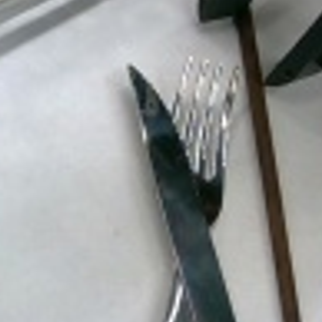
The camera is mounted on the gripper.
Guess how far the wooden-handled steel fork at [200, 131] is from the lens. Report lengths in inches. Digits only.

10.7

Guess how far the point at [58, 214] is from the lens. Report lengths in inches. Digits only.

9.1

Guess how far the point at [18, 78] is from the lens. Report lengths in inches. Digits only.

10.2

